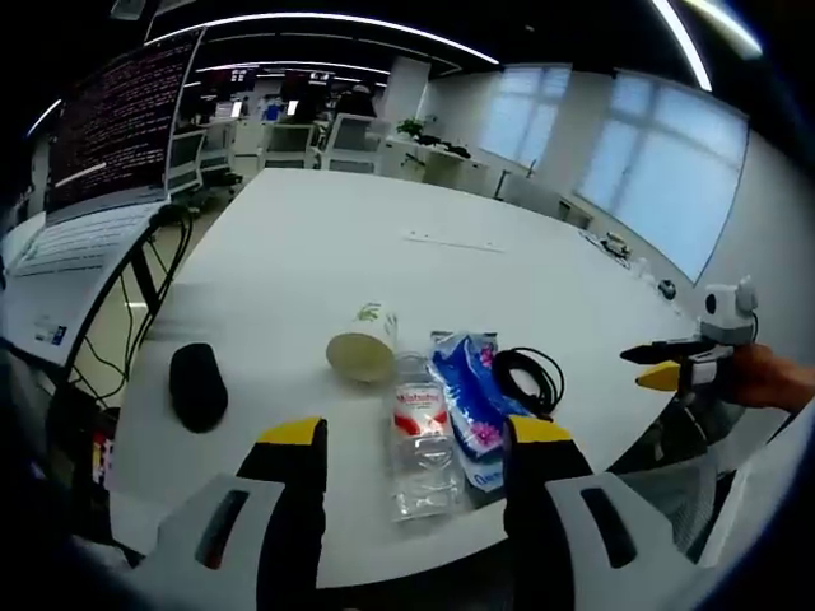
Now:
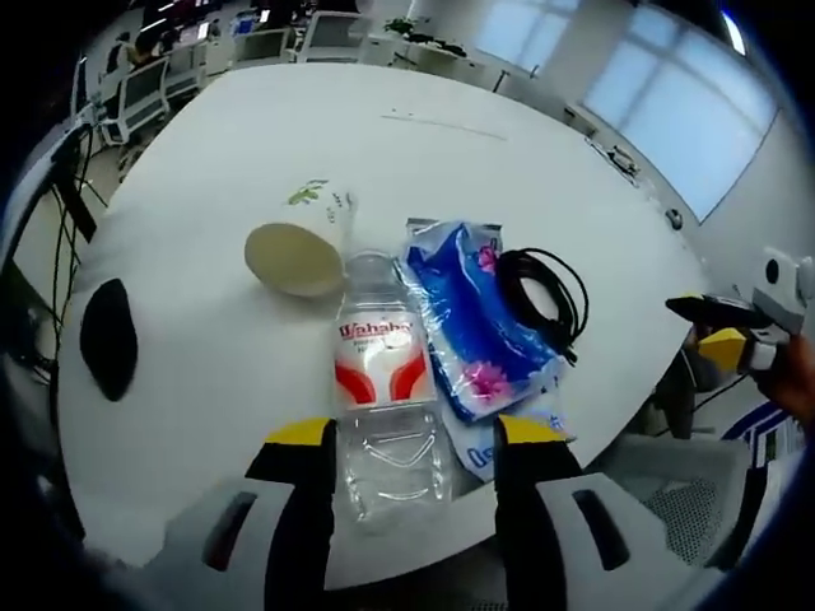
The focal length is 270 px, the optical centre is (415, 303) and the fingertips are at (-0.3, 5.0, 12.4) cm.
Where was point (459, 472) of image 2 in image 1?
[469, 496]
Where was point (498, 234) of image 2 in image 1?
[494, 340]
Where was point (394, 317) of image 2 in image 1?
[428, 391]
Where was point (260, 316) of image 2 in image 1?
[329, 391]
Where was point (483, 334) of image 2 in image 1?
[482, 405]
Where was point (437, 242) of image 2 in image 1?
[451, 347]
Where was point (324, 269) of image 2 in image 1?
[381, 364]
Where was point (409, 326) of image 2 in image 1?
[437, 396]
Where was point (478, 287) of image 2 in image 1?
[479, 376]
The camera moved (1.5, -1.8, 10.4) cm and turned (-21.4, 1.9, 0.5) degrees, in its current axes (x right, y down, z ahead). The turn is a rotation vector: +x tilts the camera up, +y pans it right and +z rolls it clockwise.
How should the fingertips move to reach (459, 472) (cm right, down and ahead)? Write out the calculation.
In image 1: (469, 496)
Lens distortion: too large to triangulate
Depth by eye ≈ 15.2 cm
Right of the camera ≈ 2.9 cm
Down from the camera ≈ 11.3 cm
Offset = (right, down, depth) − fingertips = (2.9, 11.3, 15.2) − (-0.3, 5.0, 12.4) = (3.2, 6.3, 2.8) cm
Between the fingers? no
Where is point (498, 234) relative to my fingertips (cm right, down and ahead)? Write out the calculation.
In image 1: (494, 340)
Lens distortion: too large to triangulate
Depth by eye ≈ 25.4 cm
Right of the camera ≈ 8.3 cm
Down from the camera ≈ -6.8 cm
Offset = (right, down, depth) − fingertips = (8.3, -6.8, 25.4) − (-0.3, 5.0, 12.4) = (8.6, -11.8, 13.0) cm
Between the fingers? no
